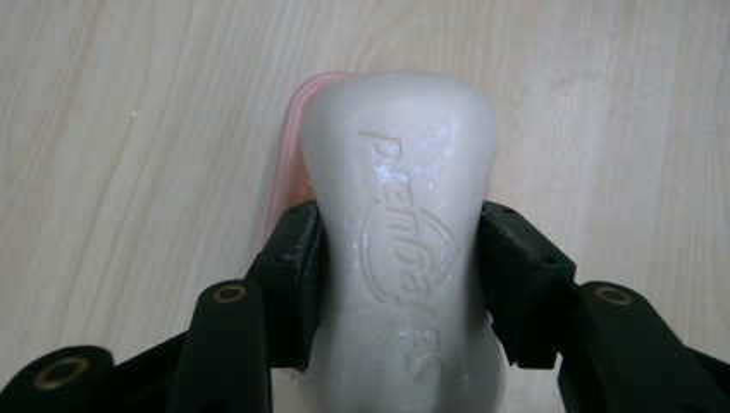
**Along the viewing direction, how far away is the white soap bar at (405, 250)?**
74 millimeters

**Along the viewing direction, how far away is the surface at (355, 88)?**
80 millimeters

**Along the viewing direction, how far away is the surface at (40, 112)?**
191 millimeters

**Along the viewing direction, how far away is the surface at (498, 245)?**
78 millimeters

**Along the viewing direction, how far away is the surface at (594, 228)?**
174 millimeters

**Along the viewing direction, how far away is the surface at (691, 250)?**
171 millimeters

